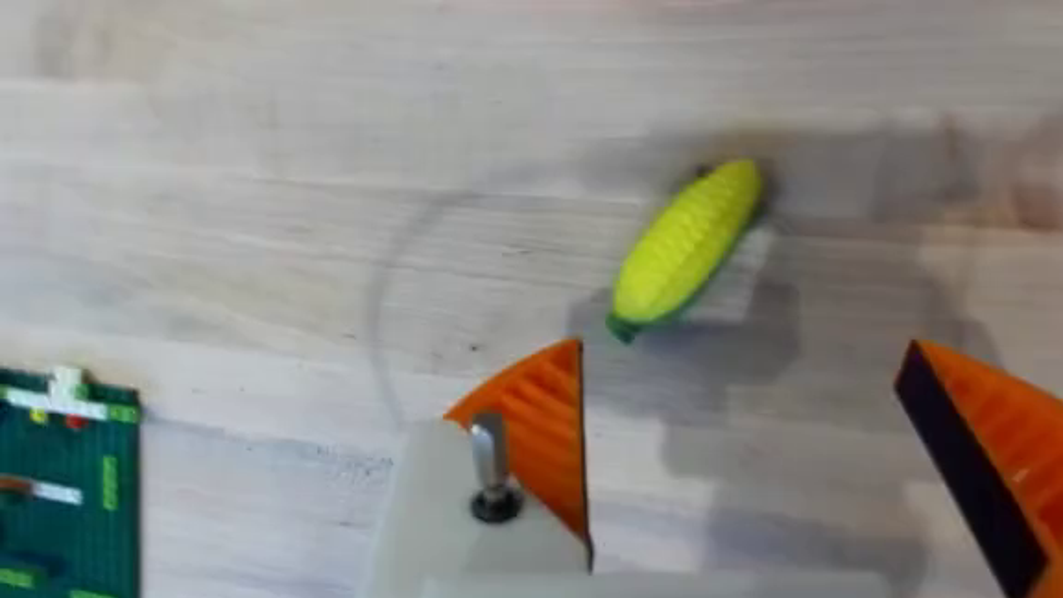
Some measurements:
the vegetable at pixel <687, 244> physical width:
35 millimeters.
